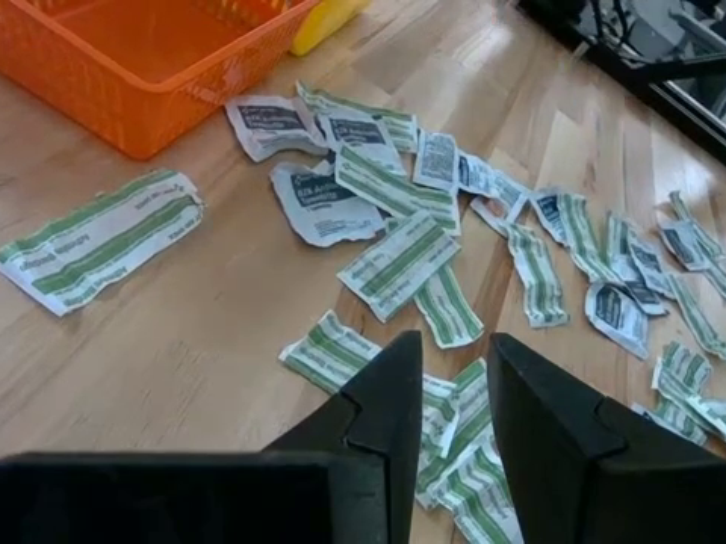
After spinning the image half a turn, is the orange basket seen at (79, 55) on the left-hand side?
no
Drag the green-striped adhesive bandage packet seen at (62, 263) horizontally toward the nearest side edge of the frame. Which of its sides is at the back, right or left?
right
